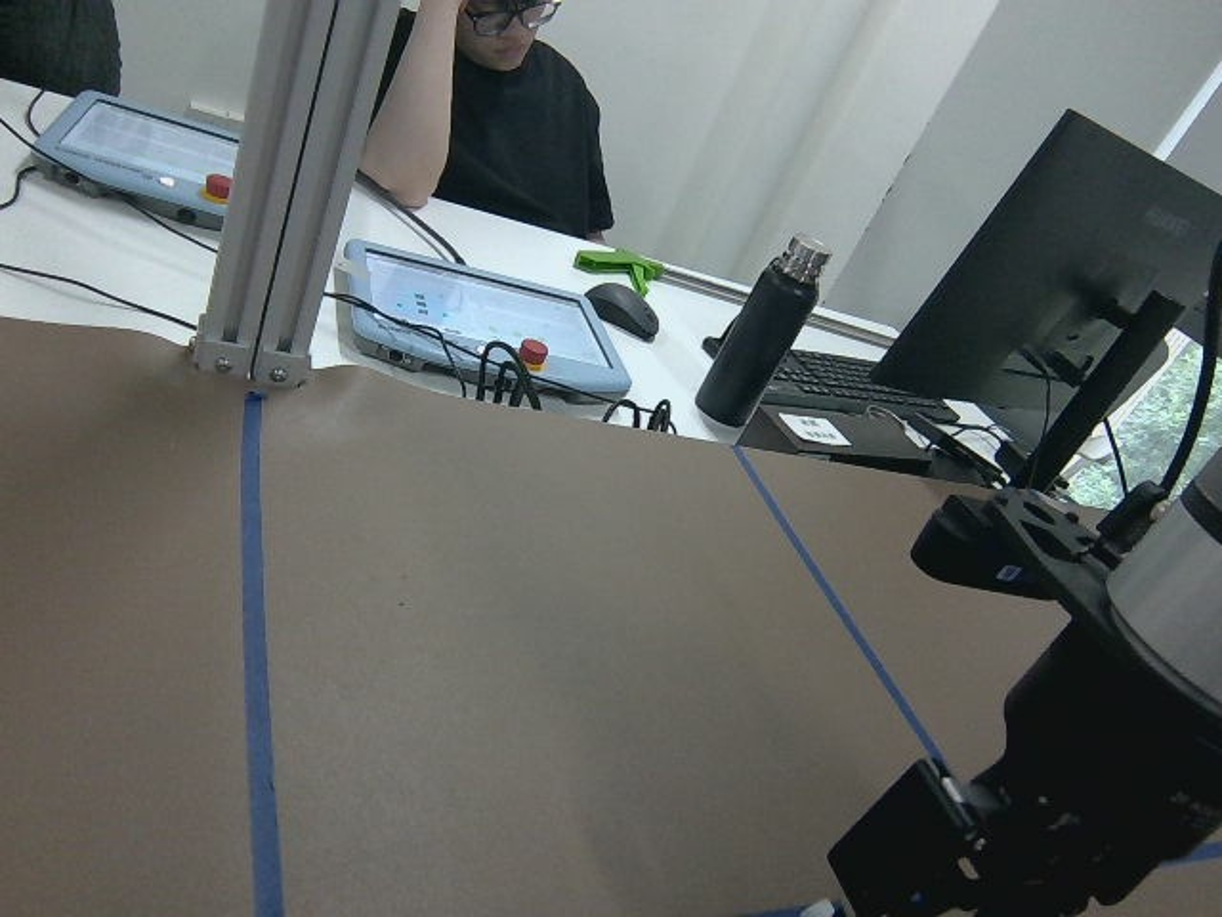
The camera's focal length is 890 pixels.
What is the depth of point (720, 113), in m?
2.564
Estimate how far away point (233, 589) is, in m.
0.433
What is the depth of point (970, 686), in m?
0.627
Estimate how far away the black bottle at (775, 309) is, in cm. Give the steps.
Actual size ≈ 23.1 cm
Edge pixels: (712, 419), (815, 242)
Size in pixels = √((815 − 712)² + (419 − 242)²) = 205 px
Depth = focal length × actual size / size in pixels = 890 × 23.1 / 205 = 100.3 cm
